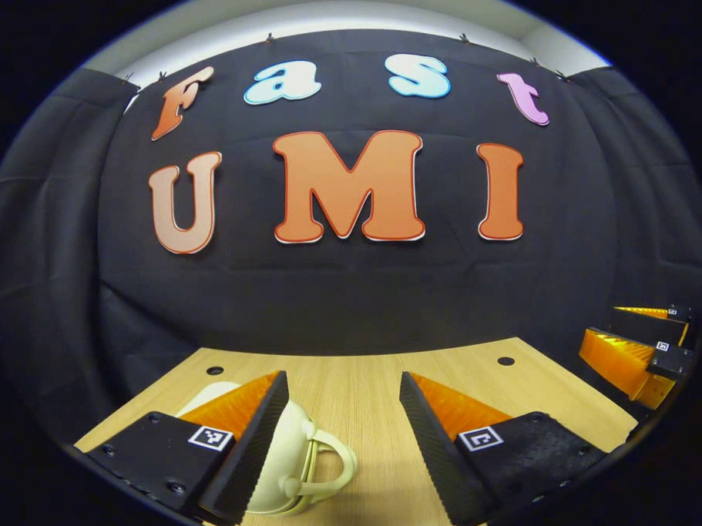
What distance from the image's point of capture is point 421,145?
51.4 centimetres

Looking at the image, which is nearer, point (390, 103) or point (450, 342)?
point (390, 103)

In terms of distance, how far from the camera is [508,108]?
48.3 cm

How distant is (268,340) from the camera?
2.113ft

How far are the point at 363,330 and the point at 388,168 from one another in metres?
0.471

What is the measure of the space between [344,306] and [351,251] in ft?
0.528

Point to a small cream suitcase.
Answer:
(287,457)

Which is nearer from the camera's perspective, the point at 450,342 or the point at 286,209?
the point at 286,209

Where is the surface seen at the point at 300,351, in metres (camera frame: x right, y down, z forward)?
(-0.145, 0.288, 0.654)

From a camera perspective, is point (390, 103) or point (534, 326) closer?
point (390, 103)

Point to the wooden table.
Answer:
(362, 396)

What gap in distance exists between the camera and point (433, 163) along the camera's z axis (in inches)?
20.76

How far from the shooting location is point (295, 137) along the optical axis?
0.502 m

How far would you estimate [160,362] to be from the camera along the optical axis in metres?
0.701

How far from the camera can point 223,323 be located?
634 mm

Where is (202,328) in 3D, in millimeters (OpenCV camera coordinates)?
(-462, 230, 643)

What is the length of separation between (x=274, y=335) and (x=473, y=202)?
66.7 cm

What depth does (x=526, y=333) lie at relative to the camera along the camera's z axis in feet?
2.027

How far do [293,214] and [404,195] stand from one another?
0.850 feet
